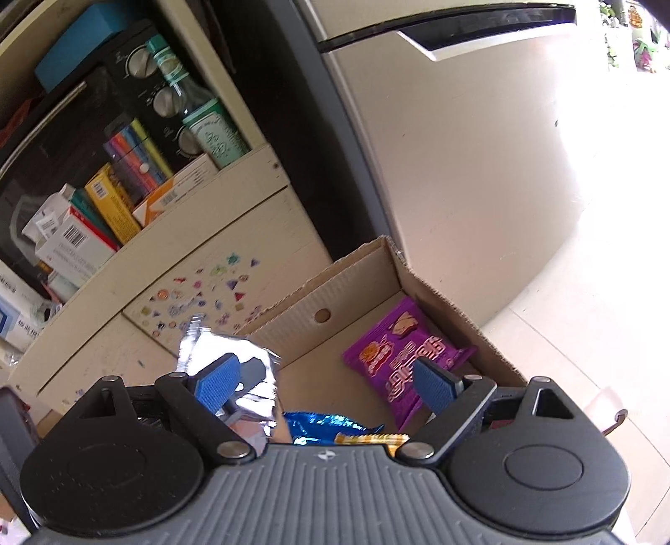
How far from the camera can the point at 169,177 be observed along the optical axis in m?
0.35

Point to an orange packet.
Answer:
(369, 438)

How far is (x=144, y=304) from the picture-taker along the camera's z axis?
1.115 ft

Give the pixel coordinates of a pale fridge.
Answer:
[460, 146]

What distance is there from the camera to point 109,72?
0.774 feet

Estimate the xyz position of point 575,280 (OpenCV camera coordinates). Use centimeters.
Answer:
(56.2, -1.3, 53.7)

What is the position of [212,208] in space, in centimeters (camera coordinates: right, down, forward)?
(-12.8, -8.7, 32.3)

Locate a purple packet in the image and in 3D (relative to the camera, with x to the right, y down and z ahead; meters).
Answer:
[401, 356], at (0.064, 0.060, 0.256)

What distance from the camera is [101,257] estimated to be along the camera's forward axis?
0.965 ft

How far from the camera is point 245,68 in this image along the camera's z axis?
366mm

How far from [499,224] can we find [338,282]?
0.27 metres

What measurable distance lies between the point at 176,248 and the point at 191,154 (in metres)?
0.13

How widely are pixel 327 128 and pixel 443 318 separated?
259 millimetres

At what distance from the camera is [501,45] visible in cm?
23.4

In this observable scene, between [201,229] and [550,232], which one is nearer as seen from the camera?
[201,229]

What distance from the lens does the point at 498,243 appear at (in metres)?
0.42

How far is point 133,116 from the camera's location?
0.936ft

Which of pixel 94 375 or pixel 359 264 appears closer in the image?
pixel 359 264

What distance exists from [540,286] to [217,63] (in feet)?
2.33

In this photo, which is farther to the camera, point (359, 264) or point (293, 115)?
point (293, 115)

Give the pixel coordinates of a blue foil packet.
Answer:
(327, 424)

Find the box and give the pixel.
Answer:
[356,285]
